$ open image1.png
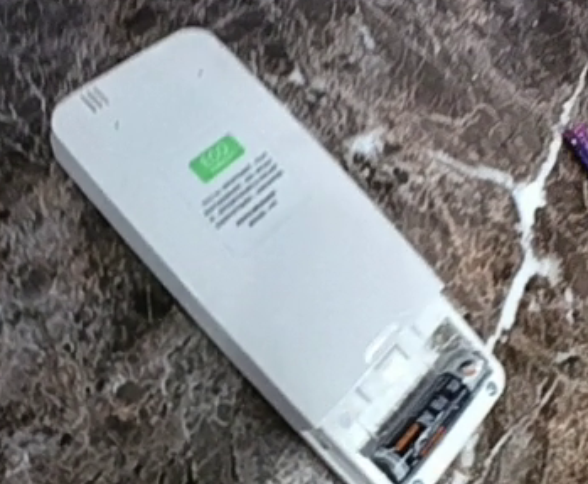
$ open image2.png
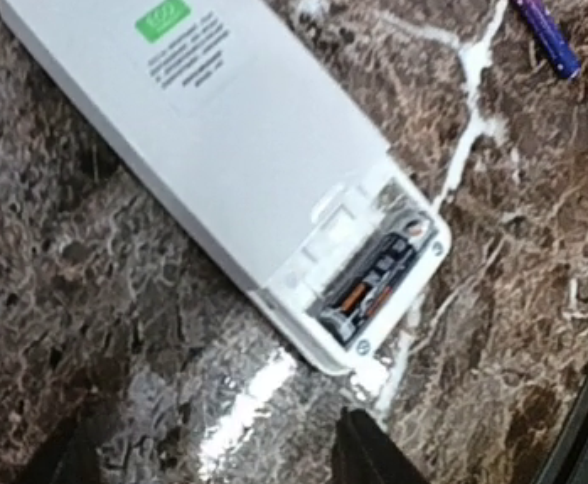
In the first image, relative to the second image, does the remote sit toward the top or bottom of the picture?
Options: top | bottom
bottom
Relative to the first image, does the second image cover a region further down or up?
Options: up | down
down
